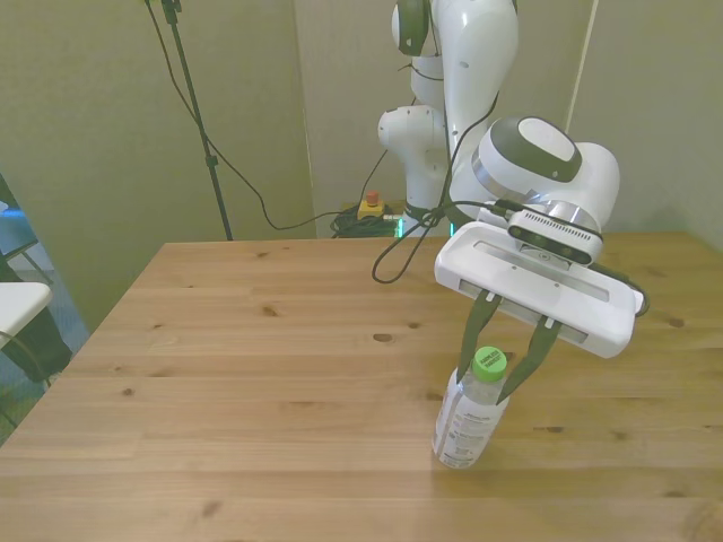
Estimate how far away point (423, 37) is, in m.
0.748
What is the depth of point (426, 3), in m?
0.715
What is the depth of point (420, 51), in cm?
78.2
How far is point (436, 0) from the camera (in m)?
0.714
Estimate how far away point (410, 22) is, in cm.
73.9
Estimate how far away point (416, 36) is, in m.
0.751
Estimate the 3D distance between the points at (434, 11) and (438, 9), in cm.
0.8
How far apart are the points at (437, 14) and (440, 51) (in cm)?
7.0
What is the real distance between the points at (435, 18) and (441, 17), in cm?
1.4
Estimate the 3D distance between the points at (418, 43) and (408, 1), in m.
0.065
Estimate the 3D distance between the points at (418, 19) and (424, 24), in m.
0.012
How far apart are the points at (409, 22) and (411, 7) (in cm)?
2.1
